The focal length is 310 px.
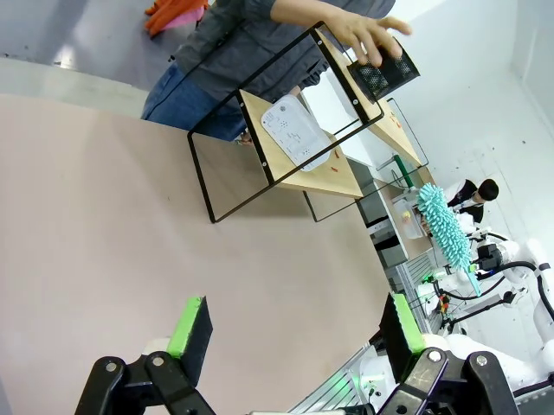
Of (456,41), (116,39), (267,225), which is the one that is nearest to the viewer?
(267,225)

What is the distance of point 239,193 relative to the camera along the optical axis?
687mm

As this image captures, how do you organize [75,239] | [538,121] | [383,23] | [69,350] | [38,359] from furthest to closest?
[538,121], [383,23], [75,239], [69,350], [38,359]

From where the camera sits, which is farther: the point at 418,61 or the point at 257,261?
the point at 418,61

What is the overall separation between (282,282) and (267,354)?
172 millimetres

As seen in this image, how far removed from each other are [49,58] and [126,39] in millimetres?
678

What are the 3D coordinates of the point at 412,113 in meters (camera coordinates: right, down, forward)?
(1.547, -1.125, 3.236)

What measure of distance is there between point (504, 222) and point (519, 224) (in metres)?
0.192

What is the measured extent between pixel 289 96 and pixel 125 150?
0.301m

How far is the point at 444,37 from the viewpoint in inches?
81.69

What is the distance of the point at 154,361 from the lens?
91 mm

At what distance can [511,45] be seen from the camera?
7.224ft

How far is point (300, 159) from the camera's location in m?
0.572

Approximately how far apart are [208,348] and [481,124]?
11.900 feet

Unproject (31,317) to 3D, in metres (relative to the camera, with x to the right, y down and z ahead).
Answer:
(-0.288, 0.124, 0.272)

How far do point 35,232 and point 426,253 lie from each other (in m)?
2.844

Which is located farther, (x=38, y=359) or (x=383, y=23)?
(x=383, y=23)

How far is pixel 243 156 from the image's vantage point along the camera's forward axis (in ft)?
2.499

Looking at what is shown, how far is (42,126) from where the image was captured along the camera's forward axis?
372 millimetres

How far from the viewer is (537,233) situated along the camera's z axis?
254.2 centimetres

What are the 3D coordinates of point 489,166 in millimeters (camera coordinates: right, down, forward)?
(2337, -503, 2874)

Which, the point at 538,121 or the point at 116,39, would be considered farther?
the point at 538,121

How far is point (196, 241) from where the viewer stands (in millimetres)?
532
